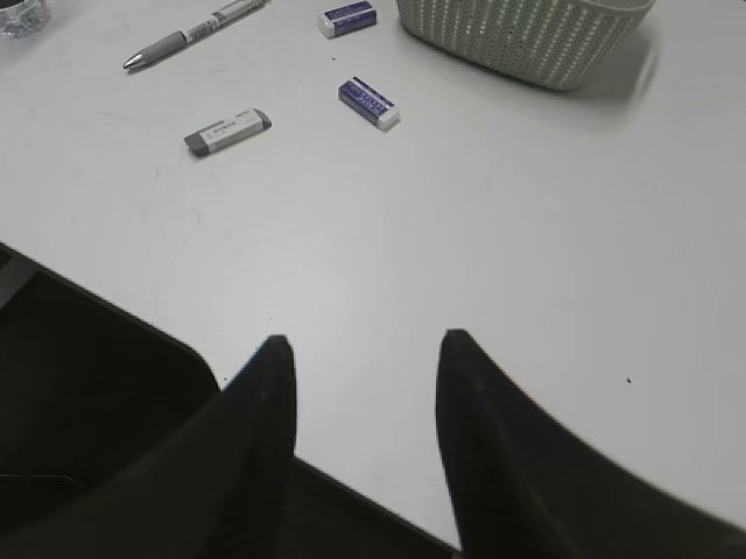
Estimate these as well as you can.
In the approach direction, what's the distance between the fingertips and the basket located at <526, 34>?
Answer:
approx. 36.1 cm
How far do I need to slide sideways to line up with the pen located at <194, 32>?
Answer:
13.6 cm left
Compute the lateral displacement of the basket located at <526, 34> from the center of the fingertips.
Answer:
12.5 cm right
Give me the depth of the pen located at <194, 32>.
Answer:
approx. 47.4 cm
